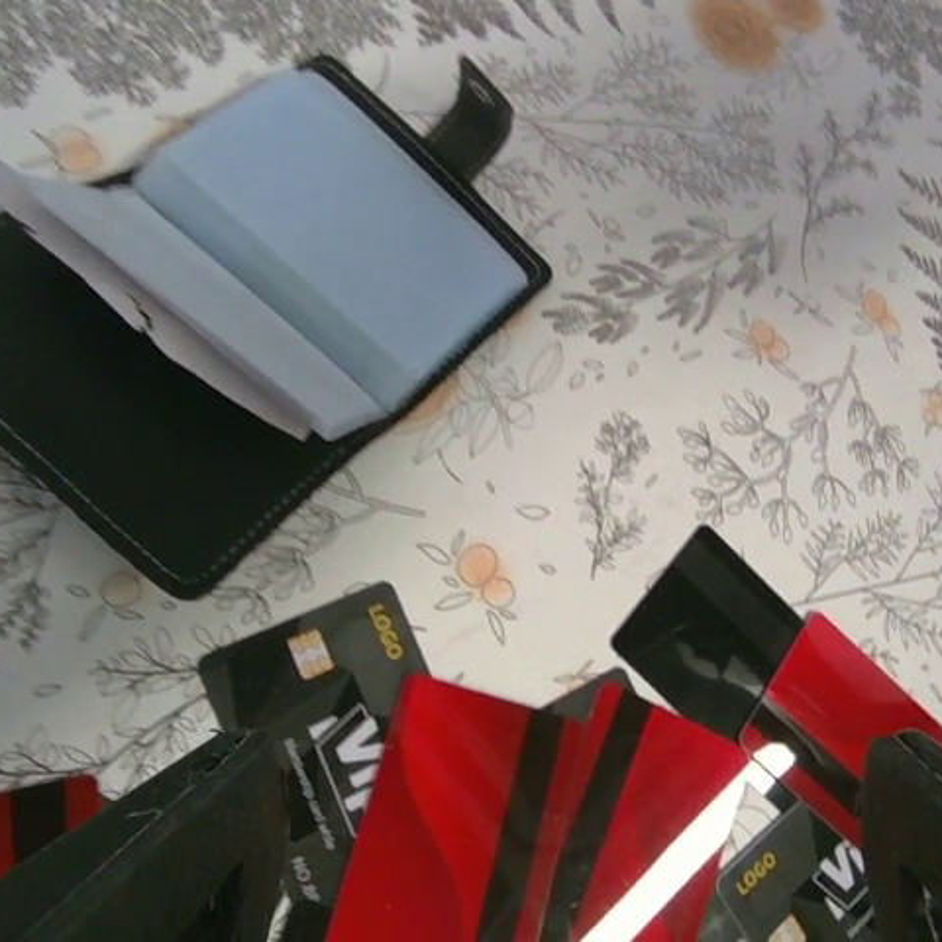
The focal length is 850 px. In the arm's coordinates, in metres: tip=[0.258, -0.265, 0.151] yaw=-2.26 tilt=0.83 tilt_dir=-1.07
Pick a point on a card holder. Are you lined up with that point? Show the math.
Card holder: pixel (167, 466)
Spot straight below the gripper: (378, 761)
Error right in the image ~ -0.058 m
Error up in the image ~ 0.069 m
Image right, in the arm's axes = (cos(yaw), sin(yaw)) = (cos(-2.26), sin(-2.26)) = (-0.636, -0.772)
Image up, in the arm's axes = (-sin(yaw), cos(yaw)) = (0.772, -0.636)
Move = error right * image right + error up * image up = -0.058 * (-0.636, -0.772) + 0.069 * (0.772, -0.636) = (0.090, 0.001) m
Goal = tip + move = (0.258, -0.265) + (0.090, 0.001) = (0.348, -0.264) m
Distance to move = sqrt(0.090**2 + 0.001**2) = 0.090 m
Lined up (within 0.02 m)? 0.090 >= 0.02, so no
